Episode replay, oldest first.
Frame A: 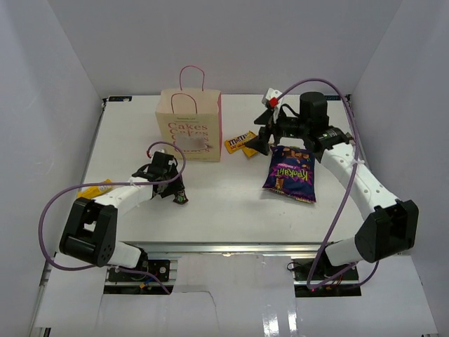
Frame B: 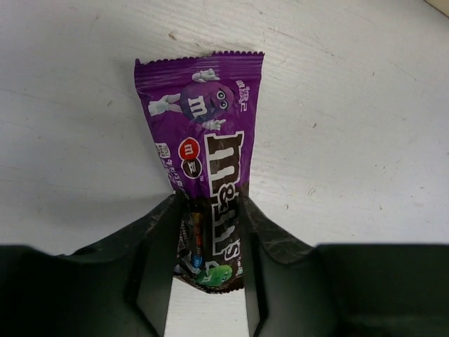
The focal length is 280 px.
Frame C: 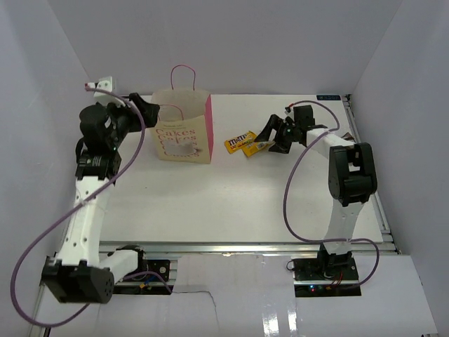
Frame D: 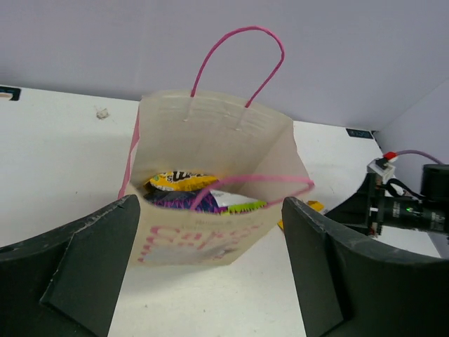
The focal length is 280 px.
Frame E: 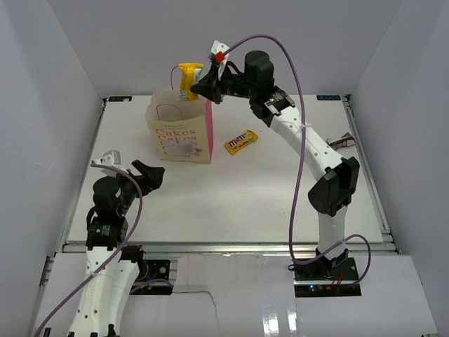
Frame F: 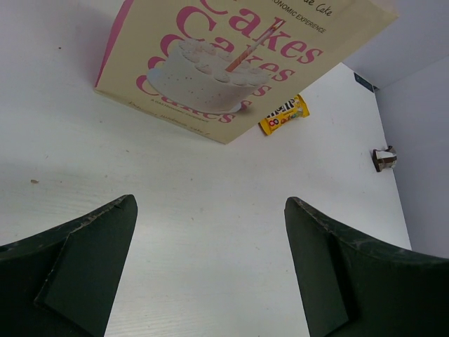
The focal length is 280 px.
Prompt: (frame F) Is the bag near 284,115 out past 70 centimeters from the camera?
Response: No

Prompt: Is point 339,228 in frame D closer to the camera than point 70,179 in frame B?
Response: Yes

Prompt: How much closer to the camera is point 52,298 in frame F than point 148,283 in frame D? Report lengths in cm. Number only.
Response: 36.9

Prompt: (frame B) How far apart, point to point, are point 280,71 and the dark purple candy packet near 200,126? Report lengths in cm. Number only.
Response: 5.7

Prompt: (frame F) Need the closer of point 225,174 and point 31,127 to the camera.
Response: point 31,127

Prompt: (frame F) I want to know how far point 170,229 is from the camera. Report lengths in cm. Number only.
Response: 34.6

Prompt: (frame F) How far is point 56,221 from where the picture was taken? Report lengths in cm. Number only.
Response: 27.7

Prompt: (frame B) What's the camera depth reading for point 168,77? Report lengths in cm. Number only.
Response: 11.9

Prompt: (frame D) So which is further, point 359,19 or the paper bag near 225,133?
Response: point 359,19

